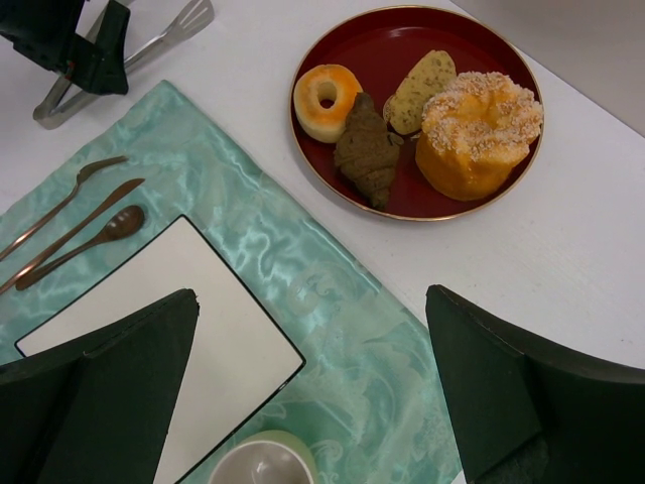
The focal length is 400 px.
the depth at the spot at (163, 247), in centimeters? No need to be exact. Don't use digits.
forty-three centimetres

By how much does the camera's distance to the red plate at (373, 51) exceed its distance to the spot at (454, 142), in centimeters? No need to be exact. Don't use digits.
fourteen centimetres

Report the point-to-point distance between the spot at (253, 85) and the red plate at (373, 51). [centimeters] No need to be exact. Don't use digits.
sixteen centimetres

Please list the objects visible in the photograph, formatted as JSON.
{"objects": ["round red plate with a gold rim", "ring-shaped bread", "brown croissant", "speckled bread slice", "large round bun with a crumbly white topping", "metal tongs", "fork", "knife", "spoon", "white square plate or board with a dark edge", "cup", "green patterned cloth", "white table surface", "dark gripper fingers", "black mechanical part at the upper left"]}

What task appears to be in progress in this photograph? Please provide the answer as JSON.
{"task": "serving or arranging bread and pastries at a table setting"}

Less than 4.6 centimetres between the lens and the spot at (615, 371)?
no

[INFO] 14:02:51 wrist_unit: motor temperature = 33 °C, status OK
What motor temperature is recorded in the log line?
33 °C

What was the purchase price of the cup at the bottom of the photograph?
The photograph cannot show that.

